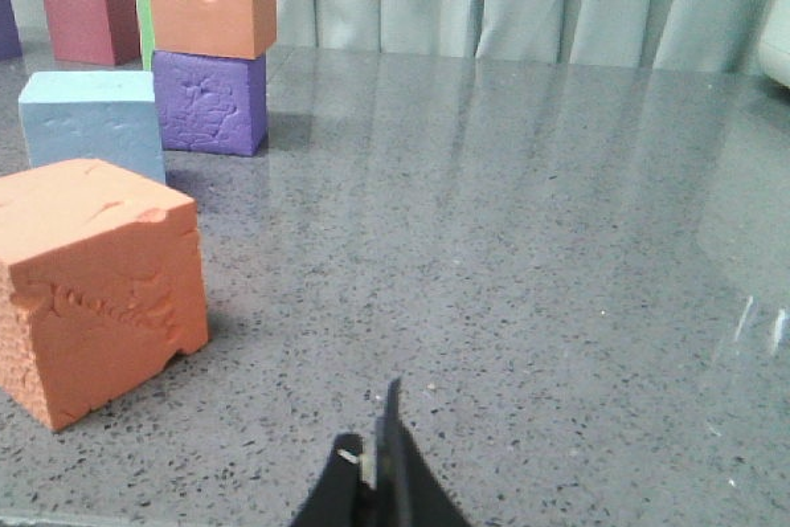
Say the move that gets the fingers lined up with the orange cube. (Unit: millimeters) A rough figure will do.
left 87; up 9

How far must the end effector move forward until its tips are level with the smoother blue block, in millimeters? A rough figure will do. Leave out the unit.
216

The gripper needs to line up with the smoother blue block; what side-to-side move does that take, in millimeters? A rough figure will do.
left 130

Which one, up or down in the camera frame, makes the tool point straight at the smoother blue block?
up

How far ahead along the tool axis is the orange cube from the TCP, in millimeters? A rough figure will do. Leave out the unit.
83

